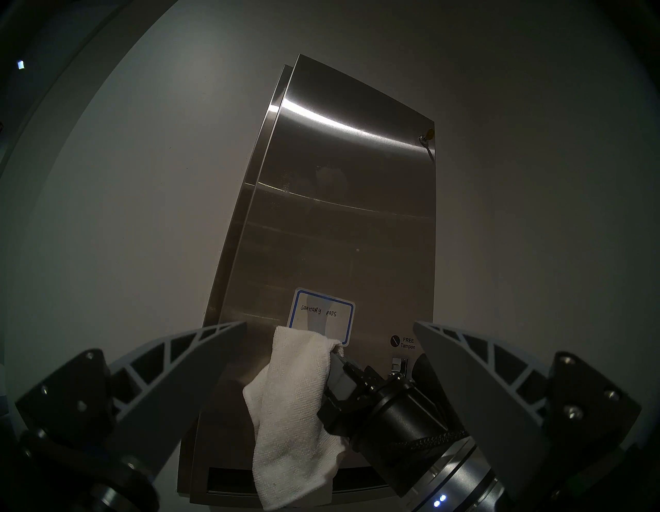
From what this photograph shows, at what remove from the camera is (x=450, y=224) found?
53.0cm

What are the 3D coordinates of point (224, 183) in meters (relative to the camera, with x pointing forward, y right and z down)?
(0.356, -0.153, -0.108)

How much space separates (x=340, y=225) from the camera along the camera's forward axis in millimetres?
354

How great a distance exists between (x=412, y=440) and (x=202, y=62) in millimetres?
597

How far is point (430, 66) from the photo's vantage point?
65.8 cm

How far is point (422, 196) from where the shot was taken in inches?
16.95

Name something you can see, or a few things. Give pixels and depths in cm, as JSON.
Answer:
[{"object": "cloth", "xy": [293, 411], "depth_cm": 21.8}]

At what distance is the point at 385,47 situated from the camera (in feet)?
1.949

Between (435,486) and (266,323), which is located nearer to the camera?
(435,486)

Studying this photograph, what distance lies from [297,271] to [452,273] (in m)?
0.344

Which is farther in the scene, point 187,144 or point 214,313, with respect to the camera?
point 187,144

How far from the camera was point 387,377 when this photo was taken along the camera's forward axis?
1.089ft

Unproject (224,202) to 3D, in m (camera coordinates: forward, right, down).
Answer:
(0.350, -0.150, -0.078)

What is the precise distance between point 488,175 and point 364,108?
0.431m

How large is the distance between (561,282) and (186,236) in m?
0.705

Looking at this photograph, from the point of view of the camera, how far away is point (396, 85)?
56.9cm

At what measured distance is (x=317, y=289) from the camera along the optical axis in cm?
32.1

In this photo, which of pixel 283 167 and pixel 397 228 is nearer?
pixel 283 167
